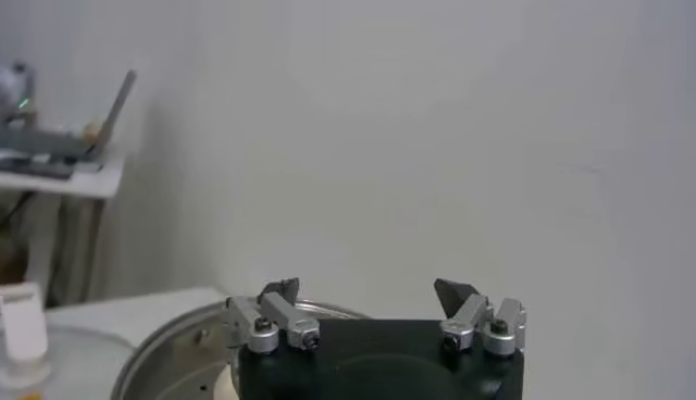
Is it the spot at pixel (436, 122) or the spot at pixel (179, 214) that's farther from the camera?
the spot at pixel (179, 214)
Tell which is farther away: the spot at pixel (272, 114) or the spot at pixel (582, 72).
the spot at pixel (272, 114)
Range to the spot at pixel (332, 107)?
around 68.7 cm
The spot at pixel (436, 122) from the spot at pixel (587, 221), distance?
around 23.7 cm
